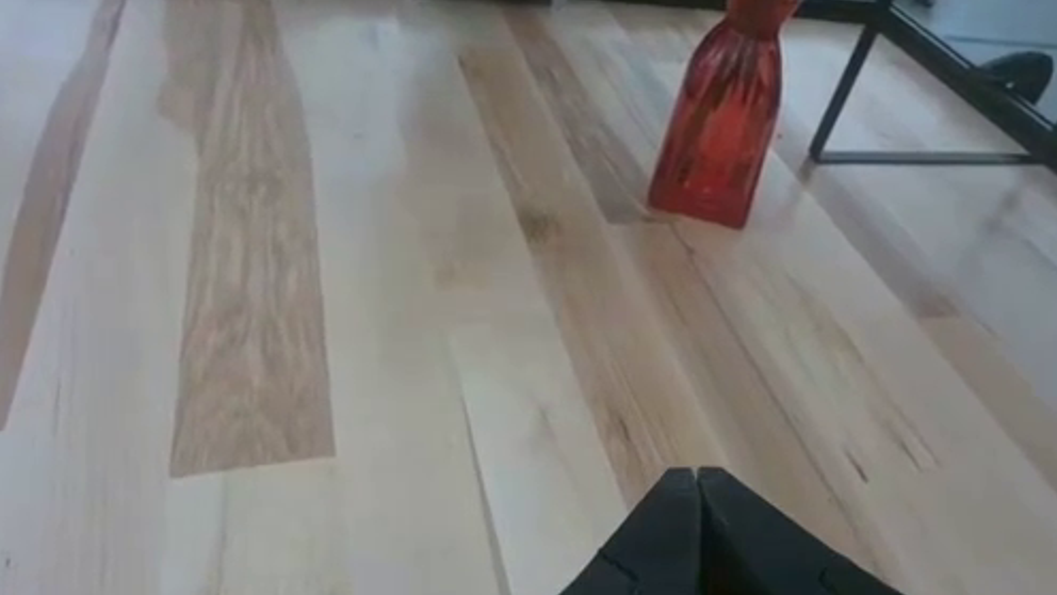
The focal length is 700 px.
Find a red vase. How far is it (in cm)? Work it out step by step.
Position in the image: (723, 118)
Opposite edges: (681, 86), (776, 114)
Apparent size = √((776 − 681)² + (114 − 86)²) = 99 px
Actual size ≈ 4.6 cm
Depth = focal length × actual size ÷ apparent size = 700 × 4.6 ÷ 99 = 32.5 cm
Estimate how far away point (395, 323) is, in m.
0.265
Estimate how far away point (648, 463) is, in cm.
24.4
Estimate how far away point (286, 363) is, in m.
0.240
